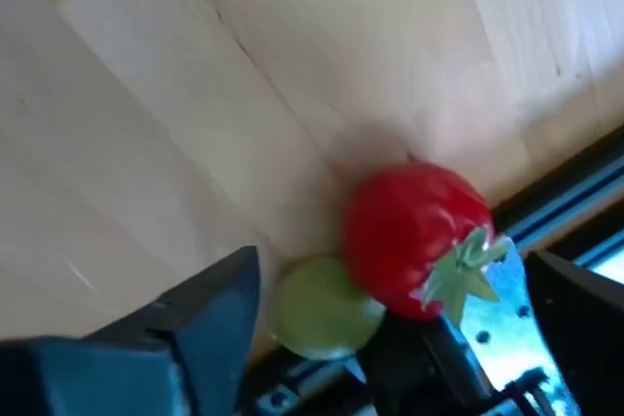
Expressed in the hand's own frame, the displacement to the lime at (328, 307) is 3 cm to the left, 7 cm down and 7 cm forward.
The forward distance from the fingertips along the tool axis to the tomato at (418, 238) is 6 cm.
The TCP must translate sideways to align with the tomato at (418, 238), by 1 cm to the right.
